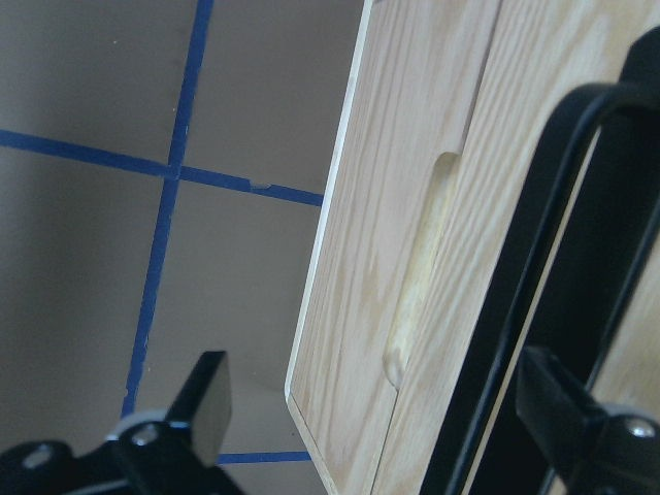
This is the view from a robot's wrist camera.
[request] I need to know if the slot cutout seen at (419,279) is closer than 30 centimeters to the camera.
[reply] yes
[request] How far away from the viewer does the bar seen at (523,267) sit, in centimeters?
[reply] 12.6 centimeters
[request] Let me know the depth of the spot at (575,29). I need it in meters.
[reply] 0.166 meters
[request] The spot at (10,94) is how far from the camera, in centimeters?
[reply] 29.0 centimeters
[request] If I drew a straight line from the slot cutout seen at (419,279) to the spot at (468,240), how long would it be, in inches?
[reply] 1.8 inches
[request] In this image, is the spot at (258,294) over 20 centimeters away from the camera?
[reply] yes
